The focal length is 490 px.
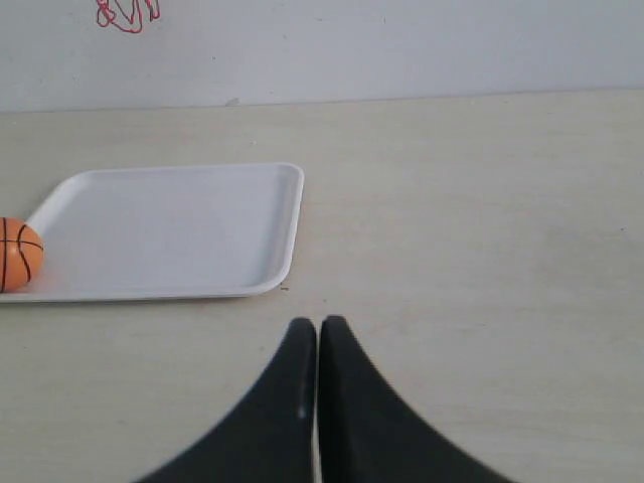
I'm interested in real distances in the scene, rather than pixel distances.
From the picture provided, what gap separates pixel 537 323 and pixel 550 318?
0.01 m

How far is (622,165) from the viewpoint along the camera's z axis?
474 mm

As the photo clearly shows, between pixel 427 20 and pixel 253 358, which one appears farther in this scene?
pixel 427 20

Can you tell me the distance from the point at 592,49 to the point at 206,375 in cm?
56.8

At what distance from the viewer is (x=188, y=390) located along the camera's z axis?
318mm

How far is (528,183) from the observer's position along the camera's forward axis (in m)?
0.47

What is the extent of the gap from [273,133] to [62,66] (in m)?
0.33

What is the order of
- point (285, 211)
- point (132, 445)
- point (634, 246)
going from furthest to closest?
point (285, 211)
point (634, 246)
point (132, 445)

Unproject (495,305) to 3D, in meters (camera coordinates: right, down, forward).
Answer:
(0.122, 0.059, 0.349)

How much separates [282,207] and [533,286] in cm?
22.9

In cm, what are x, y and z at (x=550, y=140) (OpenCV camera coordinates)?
(24.3, -8.5, 52.7)

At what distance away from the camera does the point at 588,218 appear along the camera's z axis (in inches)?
16.36

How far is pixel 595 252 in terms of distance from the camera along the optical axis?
38.2 centimetres

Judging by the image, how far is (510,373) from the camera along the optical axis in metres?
0.30

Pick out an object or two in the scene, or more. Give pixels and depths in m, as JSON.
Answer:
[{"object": "ball", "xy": [17, 253], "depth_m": 0.389}, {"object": "tray", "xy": [170, 231], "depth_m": 0.459}]

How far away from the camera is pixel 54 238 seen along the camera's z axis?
0.47m

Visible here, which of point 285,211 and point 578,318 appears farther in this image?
point 285,211

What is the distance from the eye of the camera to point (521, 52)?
23.89 inches
